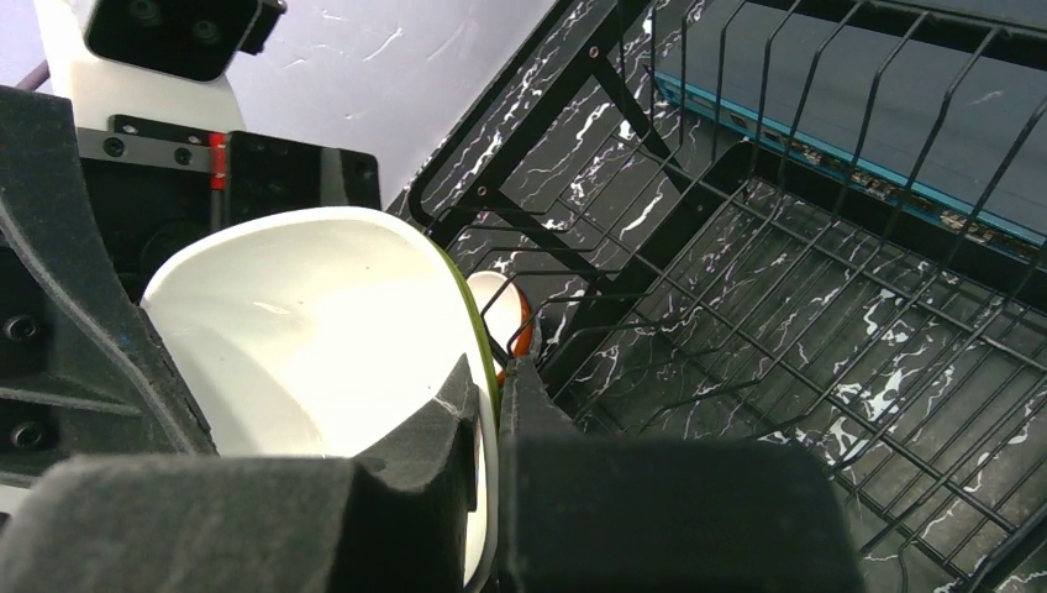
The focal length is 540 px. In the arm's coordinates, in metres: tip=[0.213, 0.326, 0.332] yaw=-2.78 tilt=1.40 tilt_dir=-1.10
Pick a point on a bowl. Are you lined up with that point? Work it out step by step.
Bowl: pixel (309, 320)
Going straight down, the gripper lands at: (496, 365)
Gap right in the picture ≈ -0.042 m
Gap up in the picture ≈ 0.013 m
Picture right, in the arm's axes = (cos(yaw), sin(yaw)) = (cos(-2.78), sin(-2.78)) = (-0.935, -0.354)
Picture up, in the arm's axes = (-sin(yaw), cos(yaw)) = (0.354, -0.935)
Move = gap right · picture right + gap up · picture up = -0.042 · (-0.935, -0.354) + 0.013 · (0.354, -0.935) = (0.044, 0.003) m
New position = tip + move = (0.213, 0.326) + (0.044, 0.003) = (0.257, 0.329) m
Distance to move = √(0.044² + 0.003²) = 0.044 m
Lined up (within 0.02 m)? 0.044 ≥ 0.02, so no
